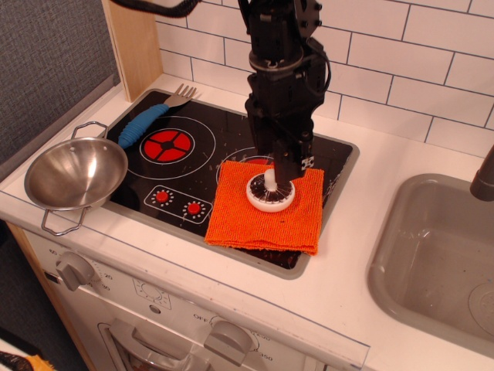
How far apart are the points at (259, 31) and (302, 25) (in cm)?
2.9
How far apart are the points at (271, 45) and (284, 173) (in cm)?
10.2
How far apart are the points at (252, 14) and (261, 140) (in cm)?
12.9
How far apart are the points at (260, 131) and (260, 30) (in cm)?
10.9
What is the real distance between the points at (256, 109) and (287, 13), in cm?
10.5
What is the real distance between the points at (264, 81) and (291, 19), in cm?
5.2
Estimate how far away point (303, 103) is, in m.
0.364
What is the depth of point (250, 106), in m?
0.401
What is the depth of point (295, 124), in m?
0.353
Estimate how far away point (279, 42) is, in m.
0.322
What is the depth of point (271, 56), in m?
0.332
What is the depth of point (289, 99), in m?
0.356
